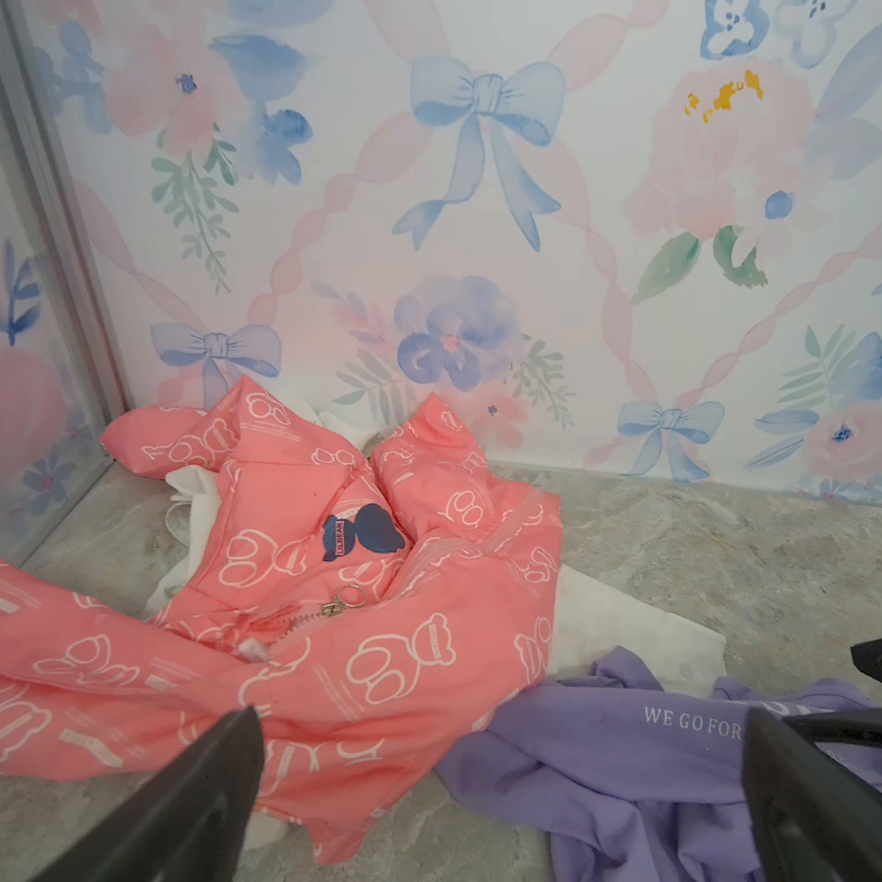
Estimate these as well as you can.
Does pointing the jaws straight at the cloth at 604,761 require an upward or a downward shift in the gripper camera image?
Down
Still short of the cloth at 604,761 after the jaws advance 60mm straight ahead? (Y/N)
Y
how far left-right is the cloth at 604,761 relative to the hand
Right 77mm
